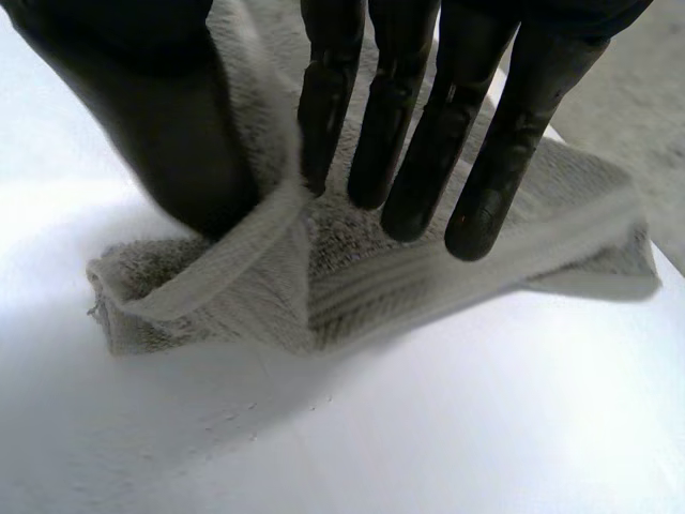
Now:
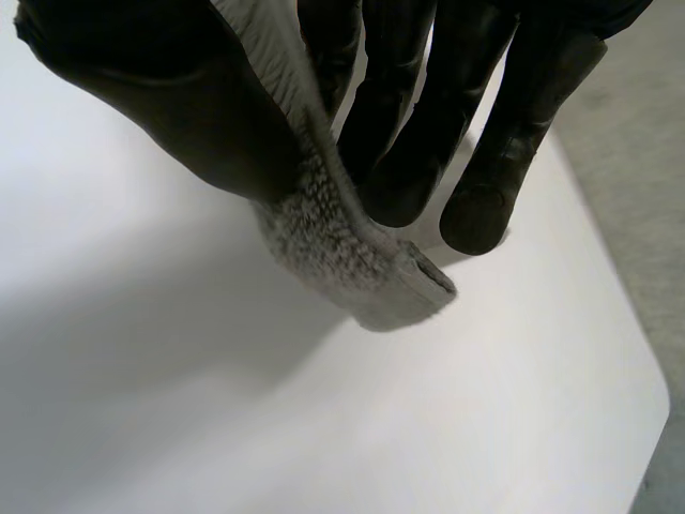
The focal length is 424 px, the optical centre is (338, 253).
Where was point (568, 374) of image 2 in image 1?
out of view
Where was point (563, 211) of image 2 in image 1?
[674, 298]
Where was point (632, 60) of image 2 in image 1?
out of view
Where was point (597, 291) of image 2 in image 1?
out of view
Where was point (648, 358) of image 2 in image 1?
out of view
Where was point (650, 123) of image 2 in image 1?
out of view
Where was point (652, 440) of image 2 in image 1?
out of view
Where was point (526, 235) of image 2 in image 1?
[648, 340]
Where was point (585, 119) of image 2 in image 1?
[663, 182]
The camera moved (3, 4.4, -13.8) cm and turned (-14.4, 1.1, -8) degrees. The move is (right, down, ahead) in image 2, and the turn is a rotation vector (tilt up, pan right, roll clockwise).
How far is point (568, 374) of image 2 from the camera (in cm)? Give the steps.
Same point in image 1: out of view, so can't triangulate
Estimated depth ≈ 50.1 cm
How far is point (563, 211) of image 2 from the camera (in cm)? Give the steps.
Same point in image 1: (674, 298)
Lens distortion: small
With the camera's turn undone = (674, 298) rotated by (14.4, -1.1, 8) degrees = (656, 236)
Shift in x = 656 - 563 = 93 px
Pixels from centre = 656 - 338 = 318 px
Depth = (focal length × move right - pixels from centre × move ahead) / shift = (424 × 3 - 318 × (-13.8)) / 93 = (1272 - (-4388.4)) / 93 = 5660.4 / 93 = 60.9 cm
